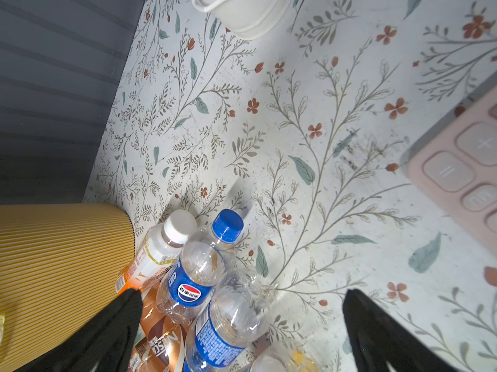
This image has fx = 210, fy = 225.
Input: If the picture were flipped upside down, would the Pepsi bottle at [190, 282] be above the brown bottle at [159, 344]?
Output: no
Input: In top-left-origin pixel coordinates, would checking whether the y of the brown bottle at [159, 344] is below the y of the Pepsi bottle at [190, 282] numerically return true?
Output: no
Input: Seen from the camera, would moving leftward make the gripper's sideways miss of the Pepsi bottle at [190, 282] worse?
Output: no
